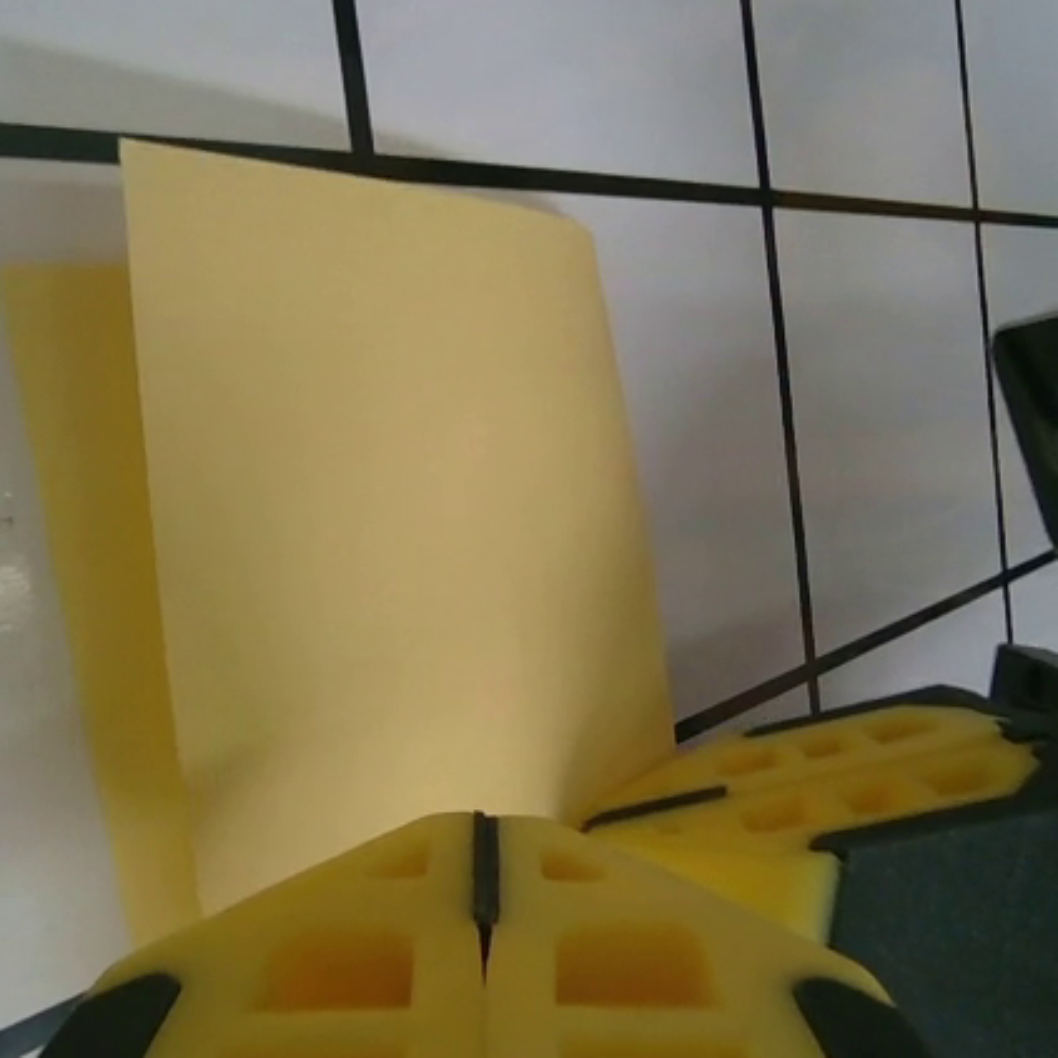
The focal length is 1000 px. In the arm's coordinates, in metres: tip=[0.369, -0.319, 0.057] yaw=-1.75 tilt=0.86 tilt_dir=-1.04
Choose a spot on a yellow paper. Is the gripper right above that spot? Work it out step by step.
Yellow paper: at (407, 580)
Where the gripper would land: (262, 786)
Error right in the picture ≈ 0.020 m
Error up in the picture ≈ 0.027 m
Picture right, in the arm's axes = (cos(yaw), sin(yaw)) = (cos(-1.75), sin(-1.75)) = (-0.178, -0.984)
Picture up, in the arm's axes = (-sin(yaw), cos(yaw)) = (0.984, -0.178)
Move = error right · picture right + error up · picture up = 0.020 · (-0.178, -0.984) + 0.027 · (0.984, -0.178) = (0.023, -0.024) m
New position = tip + move = (0.369, -0.319) + (0.023, -0.024) = (0.392, -0.343) m
Length of the move = √(0.023² + (-0.024)²) = 0.033 m
Lined up (within 0.02 m)? 0.033 ≥ 0.02, so no
